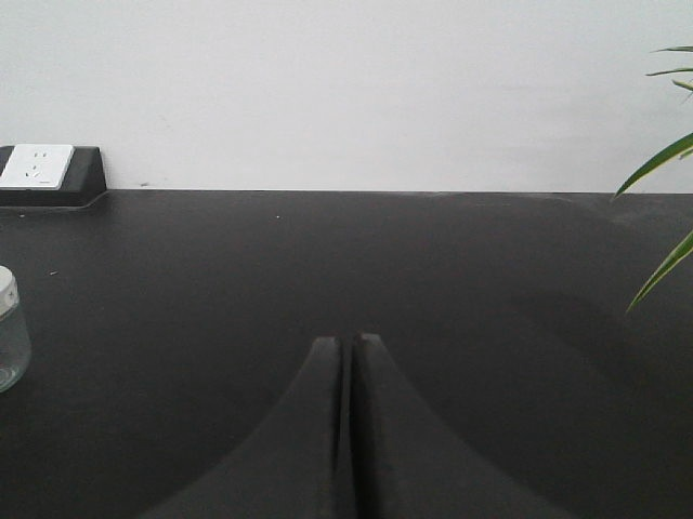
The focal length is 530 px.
How far is point (x=4, y=42) away from point (x=625, y=120) (meters)? A rough figure will do. 0.94 m.
Check whether point (x=626, y=344) lies at a greater depth than point (x=302, y=462). Yes.
Checking: how far is point (x=252, y=478) from my camera right now (meters)? A rough figure will do. 0.07 m.
Point (x=625, y=120) is how far from the camera (meters)? A rough figure will do. 0.86 m.
